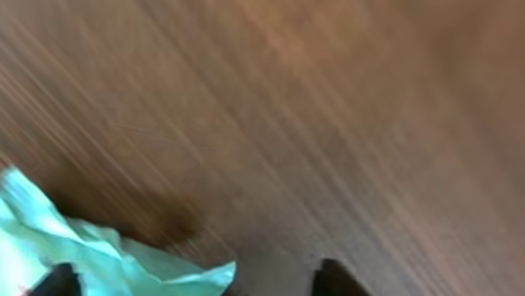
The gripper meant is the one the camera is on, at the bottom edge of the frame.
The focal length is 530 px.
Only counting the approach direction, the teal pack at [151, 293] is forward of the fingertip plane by 48mm.
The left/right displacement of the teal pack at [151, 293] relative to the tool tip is 14mm left.
